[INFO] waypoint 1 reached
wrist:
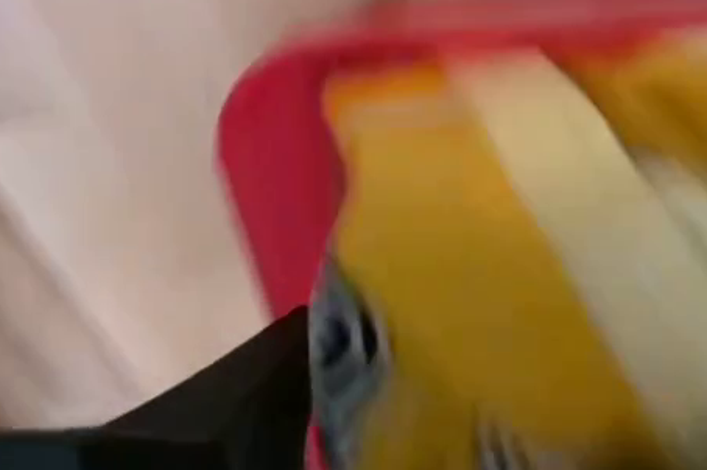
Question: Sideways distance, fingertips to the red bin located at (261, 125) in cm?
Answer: left: 4.3 cm

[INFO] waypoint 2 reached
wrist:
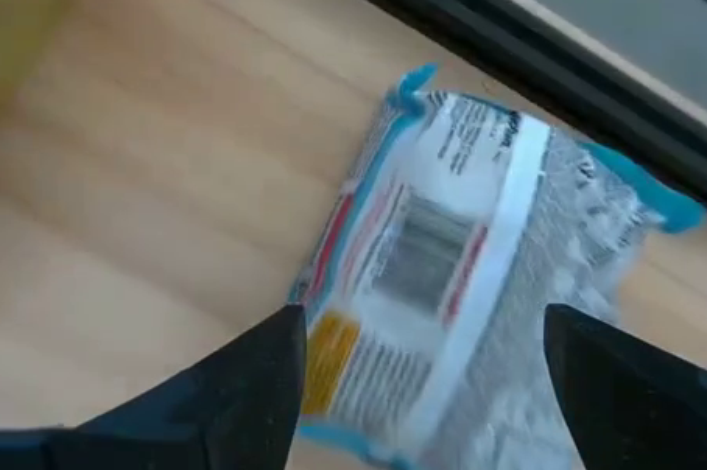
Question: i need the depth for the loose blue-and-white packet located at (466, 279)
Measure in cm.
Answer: ~15.3 cm

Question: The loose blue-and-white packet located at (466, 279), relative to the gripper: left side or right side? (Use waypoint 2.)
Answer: right

